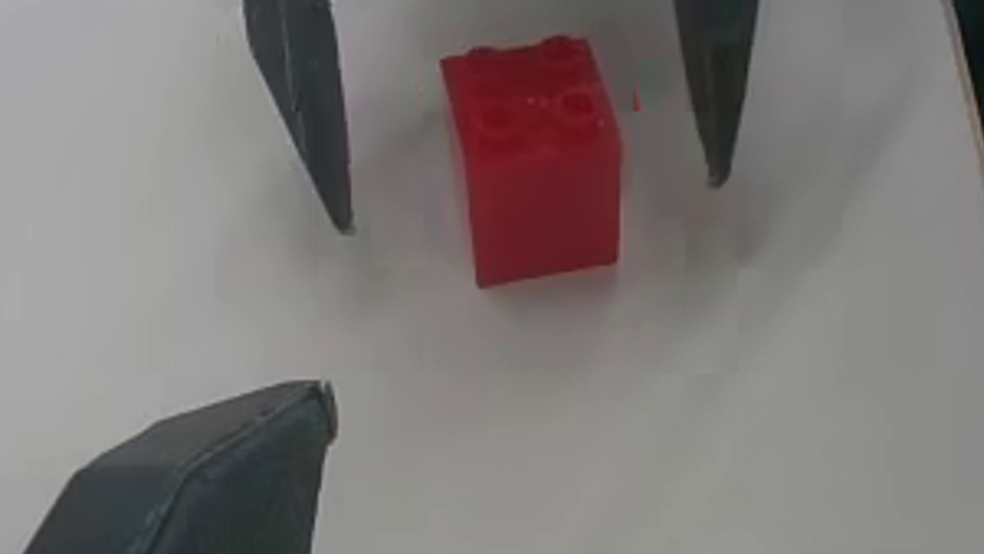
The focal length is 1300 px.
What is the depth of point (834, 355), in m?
0.25
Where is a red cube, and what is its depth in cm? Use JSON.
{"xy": [536, 126], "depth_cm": 24.3}
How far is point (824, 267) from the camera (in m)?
0.26
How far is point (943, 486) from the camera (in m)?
0.23
